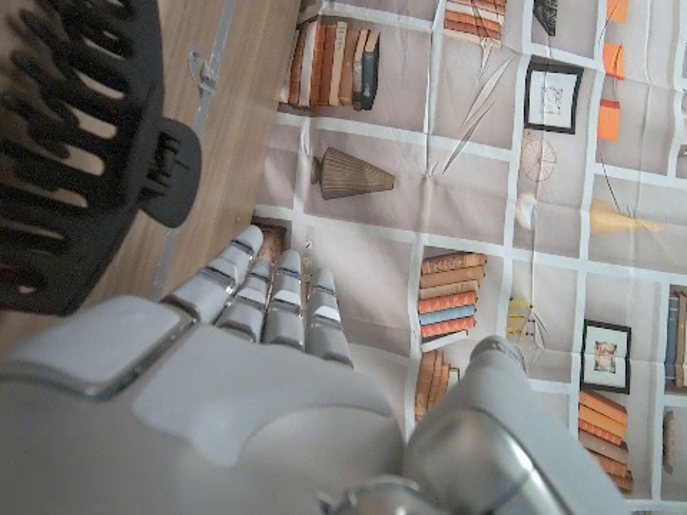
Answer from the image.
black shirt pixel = Not in this picture.
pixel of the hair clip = (57,143)
